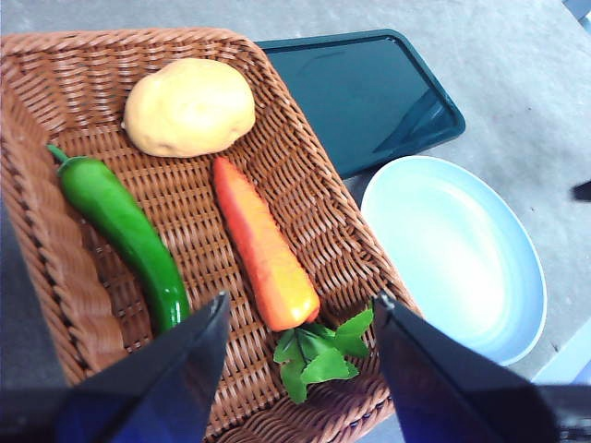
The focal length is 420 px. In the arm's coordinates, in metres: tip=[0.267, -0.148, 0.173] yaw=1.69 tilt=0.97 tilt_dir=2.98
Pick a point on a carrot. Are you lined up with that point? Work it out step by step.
Carrot: pixel (265, 263)
Going straight down, the gripper lands at: (209, 393)
Error right in the picture ≈ 0.020 m
Error up in the picture ≈ 0.073 m
Picture right, in the arm's axes = (cos(yaw), sin(yaw)) = (cos(1.69), sin(1.69)) = (-0.119, 0.993)
Picture up, in the arm's axes = (-sin(yaw), cos(yaw)) = (-0.993, -0.119)
Move = error right × picture right + error up × picture up = 0.020 × (-0.119, 0.993) + 0.073 × (-0.993, -0.119) = (-0.075, 0.011) m
Goal = tip + move = (0.267, -0.148) + (-0.075, 0.011) = (0.192, -0.137) m
Length of the move = √((-0.075)² + 0.011²) = 0.076 m
Lined up (within 0.02 m)? 0.076 ≥ 0.02, so no
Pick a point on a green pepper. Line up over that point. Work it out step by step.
Green pepper: pixel (90, 188)
Going straight down, the gripper lands at: (209, 393)
Error right in the picture ≈ -0.090 m
Error up in the picture ≈ 0.103 m
Picture right, in the arm's axes = (cos(yaw), sin(yaw)) = (cos(1.69), sin(1.69)) = (-0.119, 0.993)
Picture up, in the arm's axes = (-sin(yaw), cos(yaw)) = (-0.993, -0.119)
Move = error right × picture right + error up × picture up = -0.090 × (-0.119, 0.993) + 0.103 × (-0.993, -0.119) = (-0.092, -0.102) m
Goal = tip + move = (0.267, -0.148) + (-0.092, -0.102) = (0.175, -0.250) m
Length of the move = √((-0.092)² + (-0.102)²) = 0.137 m
Already lined up (within 0.02 m)? 0.137 ≥ 0.02, so no
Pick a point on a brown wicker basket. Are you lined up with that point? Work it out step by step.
Brown wicker basket: pixel (68, 82)
Going straight down, the gripper lands at: (209, 393)
Error right in the picture ≈ -0.122 m
Error up in the picture ≈ 0.183 m
Picture right, in the arm's axes = (cos(yaw), sin(yaw)) = (cos(1.69), sin(1.69)) = (-0.119, 0.993)
Picture up, in the arm's axes = (-sin(yaw), cos(yaw)) = (-0.993, -0.119)
Move = error right × picture right + error up × picture up = -0.122 × (-0.119, 0.993) + 0.183 × (-0.993, -0.119) = (-0.167, -0.143) m
Goal = tip + move = (0.267, -0.148) + (-0.167, -0.143) = (0.100, -0.291) m
Length of the move = √((-0.167)² + (-0.143)²) = 0.220 m
Lined up (within 0.02 m)? 0.220 ≥ 0.02, so no
